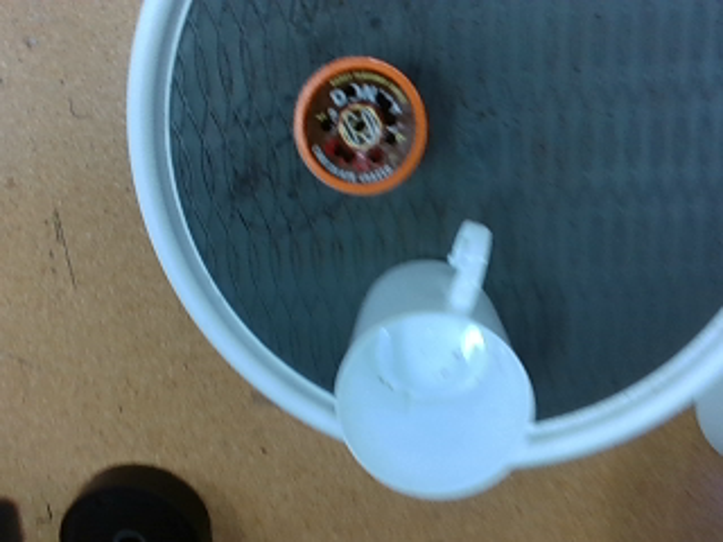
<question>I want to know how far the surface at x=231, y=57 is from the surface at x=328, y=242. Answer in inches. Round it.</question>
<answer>The distance is about 4 inches.</answer>
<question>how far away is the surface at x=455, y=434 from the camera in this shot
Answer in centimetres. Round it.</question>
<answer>Close to 28 centimetres.</answer>
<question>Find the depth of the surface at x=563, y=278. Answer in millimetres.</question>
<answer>Maybe 322 millimetres.</answer>
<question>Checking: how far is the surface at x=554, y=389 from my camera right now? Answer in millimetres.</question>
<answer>It's roughly 338 millimetres from the lens.</answer>
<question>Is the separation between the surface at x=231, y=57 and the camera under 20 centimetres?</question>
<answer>Nope</answer>
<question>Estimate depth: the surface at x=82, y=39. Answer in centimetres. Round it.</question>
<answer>Close to 47 centimetres.</answer>
